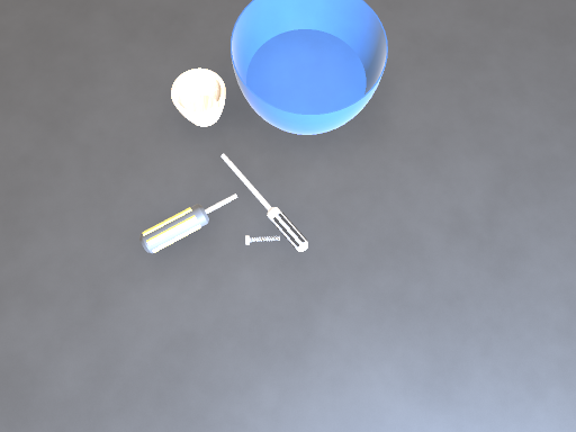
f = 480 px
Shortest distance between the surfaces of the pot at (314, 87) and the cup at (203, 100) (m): 0.012
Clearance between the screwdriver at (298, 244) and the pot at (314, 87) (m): 0.050
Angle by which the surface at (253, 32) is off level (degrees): 78
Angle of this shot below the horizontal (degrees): 73
